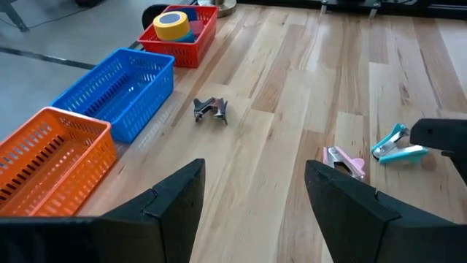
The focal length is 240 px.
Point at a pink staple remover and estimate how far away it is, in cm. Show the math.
Pixel: (334, 156)
Edges: (323, 151), (362, 170)
Apparent size = √((362 − 323)² + (170 − 151)²) = 43 px
Real size ≈ 4.8 cm
Distance from the camera = focal length × real size / apparent size = 240 × 4.8 / 43 = 26.8 cm
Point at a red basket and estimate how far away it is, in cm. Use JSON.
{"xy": [188, 52], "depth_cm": 41.4}
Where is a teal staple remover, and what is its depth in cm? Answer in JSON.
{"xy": [387, 153], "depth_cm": 28.8}
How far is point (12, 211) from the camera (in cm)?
27.6
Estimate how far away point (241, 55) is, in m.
0.46
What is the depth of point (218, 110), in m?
0.34
